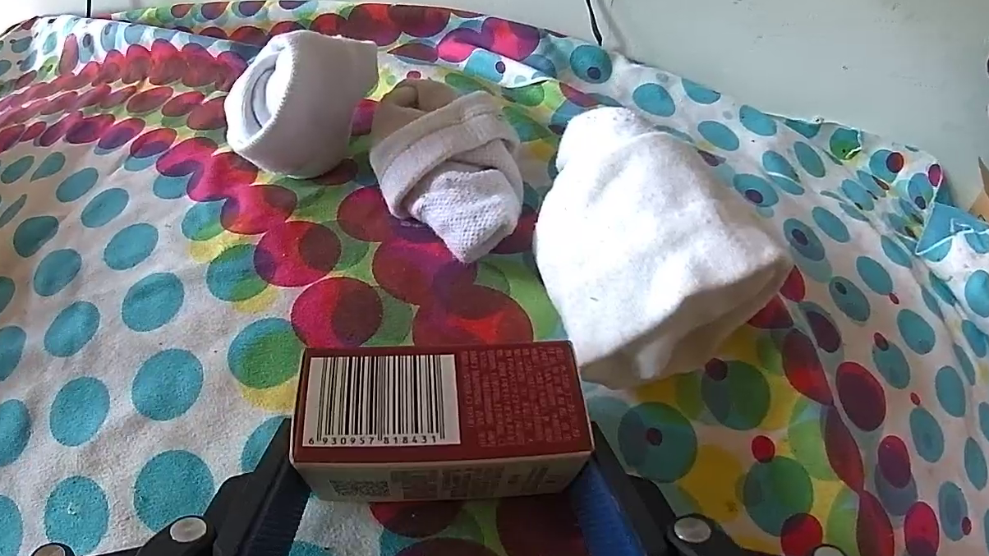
Prompt: To reach the polka-dot cloth at <90, 350>, does the barcode at <364, 402> need to go left or right, judging by the image?
Response: Left.

Prompt: Moving the red box at <487, 420> horizontally to reach the polka-dot cloth at <90, 350>: right or left?
Response: Left.

